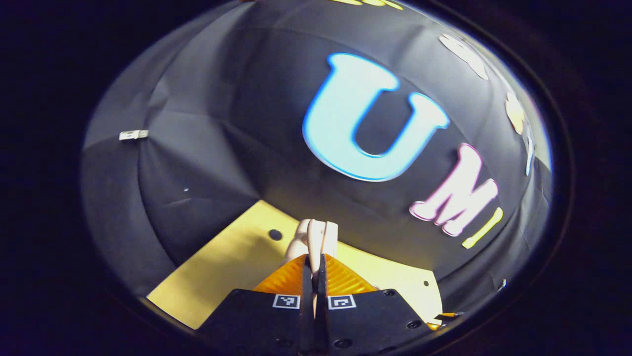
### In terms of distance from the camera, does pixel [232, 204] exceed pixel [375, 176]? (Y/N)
Y

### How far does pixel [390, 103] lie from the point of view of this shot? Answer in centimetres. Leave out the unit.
28.6

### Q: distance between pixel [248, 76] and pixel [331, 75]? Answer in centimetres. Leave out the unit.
22.3

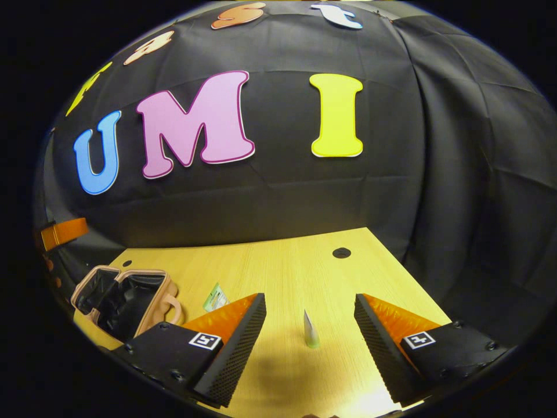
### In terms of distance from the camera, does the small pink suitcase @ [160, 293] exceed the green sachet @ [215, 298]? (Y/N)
Y

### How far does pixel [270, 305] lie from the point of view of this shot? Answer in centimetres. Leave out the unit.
36.5

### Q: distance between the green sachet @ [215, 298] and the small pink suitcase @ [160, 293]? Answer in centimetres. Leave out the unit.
24.1

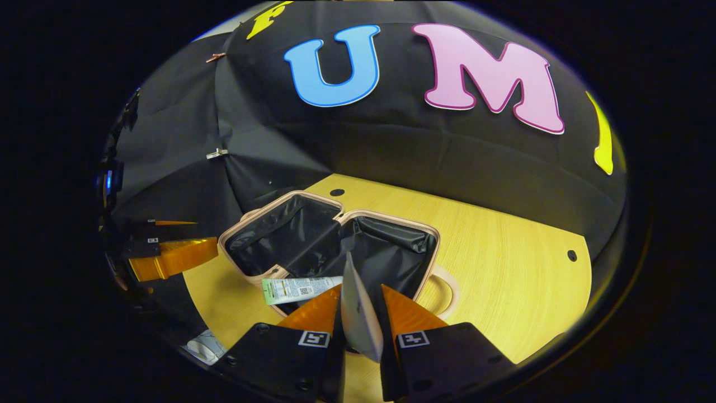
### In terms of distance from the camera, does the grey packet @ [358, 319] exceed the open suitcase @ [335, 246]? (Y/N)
N

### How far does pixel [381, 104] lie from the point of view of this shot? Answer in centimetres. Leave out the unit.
42.0

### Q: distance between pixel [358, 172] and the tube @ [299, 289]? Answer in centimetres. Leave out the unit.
53.4

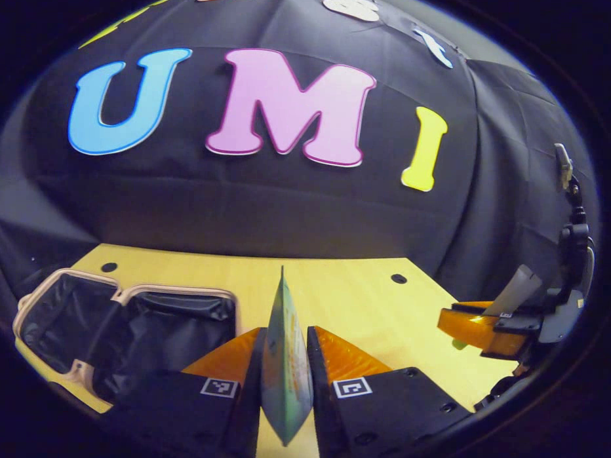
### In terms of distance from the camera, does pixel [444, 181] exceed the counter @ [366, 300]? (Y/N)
Y

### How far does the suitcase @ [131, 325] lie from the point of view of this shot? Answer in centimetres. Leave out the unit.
23.8

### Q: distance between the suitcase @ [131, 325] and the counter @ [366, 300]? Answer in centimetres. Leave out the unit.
52.1

